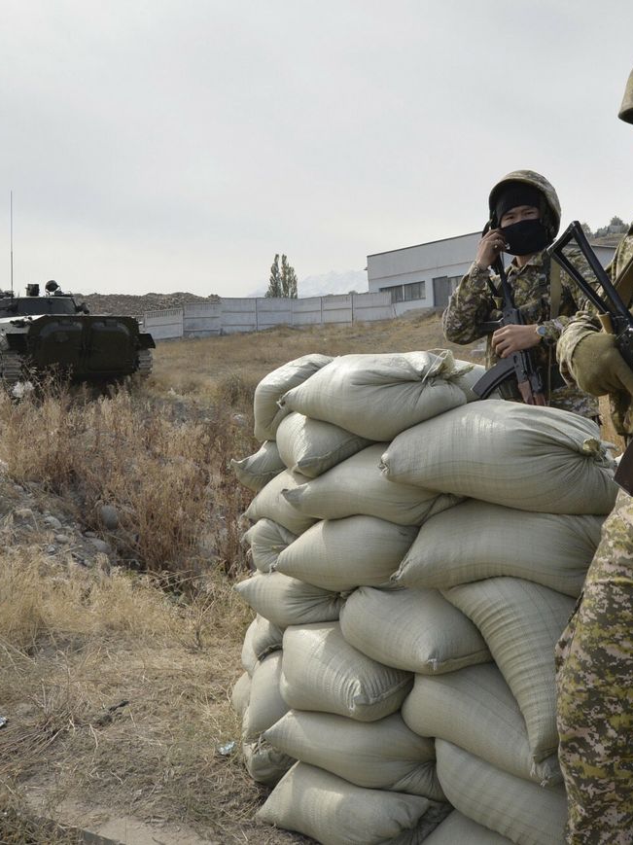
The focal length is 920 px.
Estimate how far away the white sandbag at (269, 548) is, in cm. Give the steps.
Endpoints: (287, 529), (256, 570)
Real span: about 18.9 cm
Span in pixels = sqrt((287 - 256)^2 + (570 - 529)^2) = 51 px
Distance = focal length * real span / span in pixels = 920 * 18.9 / 51 = 340.9 cm
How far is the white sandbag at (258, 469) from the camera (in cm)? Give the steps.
Endpoints: (237, 480), (279, 455)
Real span: about 18.9 cm
Span in pixels = sqrt((279 - 237)^2 + (480 - 455)^2) = 49 px
Distance = focal length * real span / span in pixels = 920 * 18.9 / 49 = 354.9 cm
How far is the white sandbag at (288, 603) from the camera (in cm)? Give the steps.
Endpoints: (236, 584), (337, 620)
Real span: about 36.2 cm
Span in pixels = sqrt((337 - 236)^2 + (620 - 584)^2) = 107 px
Distance = focal length * real span / span in pixels = 920 * 36.2 / 107 = 311.3 cm
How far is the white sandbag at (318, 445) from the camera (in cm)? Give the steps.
Endpoints: (285, 415), (365, 447)
Real span: about 27.8 cm
Span in pixels = sqrt((365 - 285)^2 + (447 - 415)^2) = 86 px
Distance = focal length * real span / span in pixels = 920 * 27.8 / 86 = 297.4 cm
